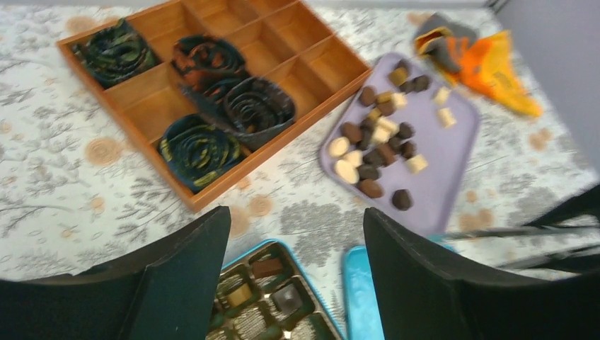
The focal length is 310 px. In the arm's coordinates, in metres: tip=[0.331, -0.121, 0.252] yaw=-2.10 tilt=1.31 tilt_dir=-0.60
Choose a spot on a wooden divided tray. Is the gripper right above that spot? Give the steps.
Wooden divided tray: pixel (294, 52)
Going straight down, the gripper lands at: (249, 266)
Offset right in the image: about 0.043 m
Offset up in the image: about 0.310 m
Image right, in the arm's axes = (cos(yaw), sin(yaw)) = (cos(-2.10), sin(-2.10)) = (-0.505, -0.863)
Image up, in the arm's axes = (-sin(yaw), cos(yaw)) = (0.863, -0.505)
Move = offset right * image right + offset up * image up = 0.043 * (-0.505, -0.863) + 0.310 * (0.863, -0.505) = (0.246, -0.194) m
Target = tip + move = (0.331, -0.121) + (0.246, -0.194) = (0.577, -0.315) m
Length of the move = sqrt(0.246^2 + (-0.194)^2) = 0.313 m
Lined up (within 0.02 m)? 0.313 >= 0.02, so no
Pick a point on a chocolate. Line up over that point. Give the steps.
Chocolate: pixel (369, 187)
Going straight down, the gripper lands at: (249, 266)
Offset right in the image: about 0.163 m
Offset up in the image: about 0.117 m
Image right, in the arm's axes = (cos(yaw), sin(yaw)) = (cos(-2.10), sin(-2.10)) = (-0.505, -0.863)
Image up, in the arm's axes = (-sin(yaw), cos(yaw)) = (0.863, -0.505)
Move = offset right * image right + offset up * image up = 0.163 * (-0.505, -0.863) + 0.117 * (0.863, -0.505) = (0.019, -0.200) m
Target = tip + move = (0.331, -0.121) + (0.019, -0.200) = (0.350, -0.321) m
Length of the move = sqrt(0.019^2 + (-0.200)^2) = 0.201 m
Lined up before moving (within 0.02 m)? 0.201 >= 0.02, so no
